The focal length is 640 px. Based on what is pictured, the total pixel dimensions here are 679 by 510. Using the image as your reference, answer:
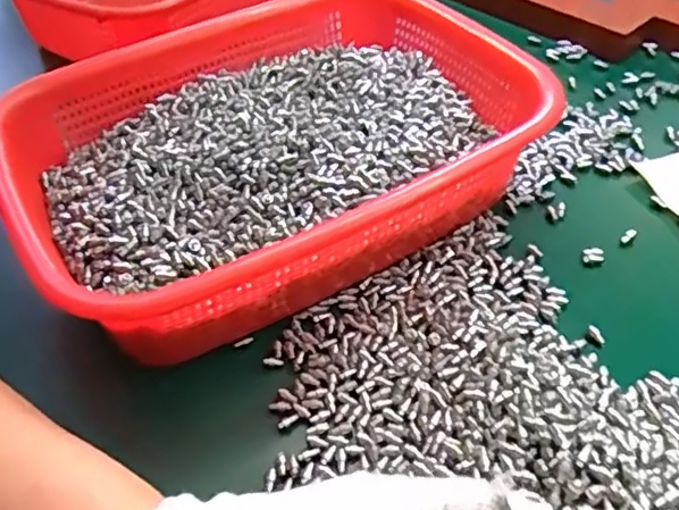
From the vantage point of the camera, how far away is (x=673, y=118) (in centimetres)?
44.0

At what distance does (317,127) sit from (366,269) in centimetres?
9.4

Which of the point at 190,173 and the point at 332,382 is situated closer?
the point at 332,382

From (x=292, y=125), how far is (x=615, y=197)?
198mm

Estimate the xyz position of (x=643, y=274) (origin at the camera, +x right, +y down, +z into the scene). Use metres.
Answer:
(0.162, 0.010, 0.354)

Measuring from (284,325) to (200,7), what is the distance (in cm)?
27.3

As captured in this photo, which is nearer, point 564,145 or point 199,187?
point 199,187

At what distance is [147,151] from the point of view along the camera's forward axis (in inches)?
14.06

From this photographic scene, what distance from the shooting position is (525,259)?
358 mm

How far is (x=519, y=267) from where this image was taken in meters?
0.353

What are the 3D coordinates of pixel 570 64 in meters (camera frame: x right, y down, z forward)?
(0.177, -0.146, 0.496)

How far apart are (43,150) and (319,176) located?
164mm

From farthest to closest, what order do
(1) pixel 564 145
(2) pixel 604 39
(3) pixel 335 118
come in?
(2) pixel 604 39, (1) pixel 564 145, (3) pixel 335 118

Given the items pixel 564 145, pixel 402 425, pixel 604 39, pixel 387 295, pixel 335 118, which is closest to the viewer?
pixel 402 425

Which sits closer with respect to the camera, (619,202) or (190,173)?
(190,173)

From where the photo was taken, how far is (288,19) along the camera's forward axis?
43.0 centimetres

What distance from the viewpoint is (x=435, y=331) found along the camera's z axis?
1.051 ft

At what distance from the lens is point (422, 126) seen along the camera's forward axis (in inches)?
14.74

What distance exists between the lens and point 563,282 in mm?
347

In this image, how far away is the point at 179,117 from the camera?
0.379 meters

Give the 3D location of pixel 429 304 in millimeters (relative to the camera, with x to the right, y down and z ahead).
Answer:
(45, 25, 330)

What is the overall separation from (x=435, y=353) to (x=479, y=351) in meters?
0.021

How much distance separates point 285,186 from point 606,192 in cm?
19.8
